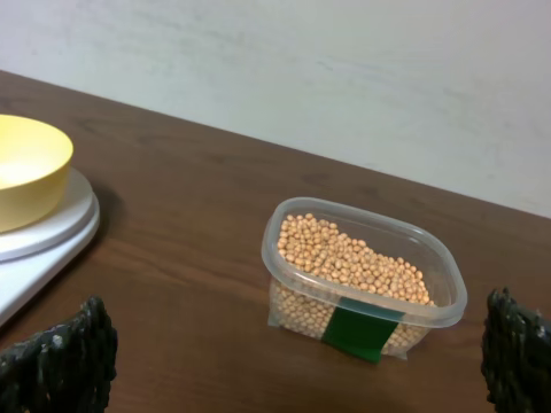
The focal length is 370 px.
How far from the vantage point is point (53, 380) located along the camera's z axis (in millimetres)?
72

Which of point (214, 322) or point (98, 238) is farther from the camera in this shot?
point (98, 238)

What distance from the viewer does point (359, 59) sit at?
1.746 feet

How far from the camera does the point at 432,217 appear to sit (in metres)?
0.505

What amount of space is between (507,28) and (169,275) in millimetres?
530

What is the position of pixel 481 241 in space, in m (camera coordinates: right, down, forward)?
(0.272, 0.046, 0.476)

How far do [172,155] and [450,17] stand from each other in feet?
1.382

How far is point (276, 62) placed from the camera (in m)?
0.553

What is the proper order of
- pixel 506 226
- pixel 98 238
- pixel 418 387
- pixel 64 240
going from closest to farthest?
1. pixel 418 387
2. pixel 64 240
3. pixel 98 238
4. pixel 506 226

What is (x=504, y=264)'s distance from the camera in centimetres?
43.9

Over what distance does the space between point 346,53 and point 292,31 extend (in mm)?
83

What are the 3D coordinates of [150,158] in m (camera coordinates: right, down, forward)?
(-0.163, -0.063, 0.496)

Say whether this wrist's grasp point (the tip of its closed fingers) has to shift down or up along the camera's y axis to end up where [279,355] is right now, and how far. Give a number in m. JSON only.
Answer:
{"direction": "down", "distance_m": 0.078}

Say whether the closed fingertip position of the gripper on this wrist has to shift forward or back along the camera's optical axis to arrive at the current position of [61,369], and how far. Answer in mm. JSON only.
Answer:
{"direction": "back", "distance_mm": 20}

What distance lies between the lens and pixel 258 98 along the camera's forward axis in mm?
583

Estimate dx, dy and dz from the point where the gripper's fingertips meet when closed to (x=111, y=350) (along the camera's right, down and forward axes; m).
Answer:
(-0.045, 0.002, 0.000)

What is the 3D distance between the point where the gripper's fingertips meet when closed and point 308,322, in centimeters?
20.1

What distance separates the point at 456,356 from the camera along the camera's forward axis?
308 millimetres

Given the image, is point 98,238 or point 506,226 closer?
point 98,238

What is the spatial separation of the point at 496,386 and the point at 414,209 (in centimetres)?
45.0

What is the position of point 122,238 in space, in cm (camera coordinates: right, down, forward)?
(-14.4, 3.0, 35.8)

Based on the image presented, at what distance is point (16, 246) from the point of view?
27.1cm

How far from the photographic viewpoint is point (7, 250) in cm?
26.6

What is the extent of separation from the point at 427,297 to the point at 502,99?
39.3cm

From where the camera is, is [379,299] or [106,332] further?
[379,299]

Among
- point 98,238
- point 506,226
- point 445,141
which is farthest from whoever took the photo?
point 445,141

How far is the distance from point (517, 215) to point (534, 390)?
0.587m
